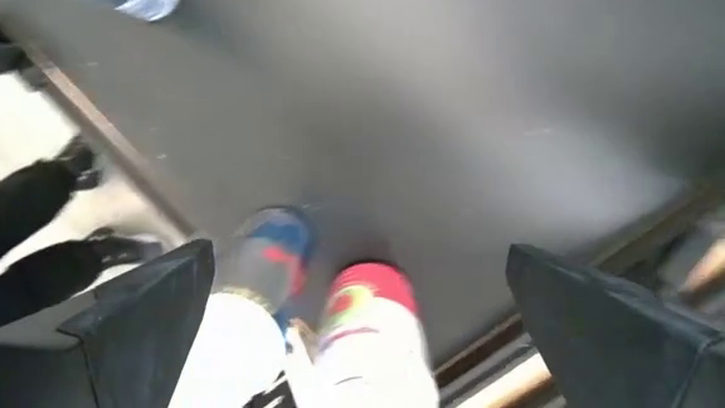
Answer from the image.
The arm's lateral step to align the jaws with the blue can @ [272, 251] is 4.1 centimeters left.
Distance from the claw tips to the red-topped can @ [368, 301] is estimated at 15.1 centimeters.
The blue can @ [272, 251] sits 24.4 centimeters from the camera.
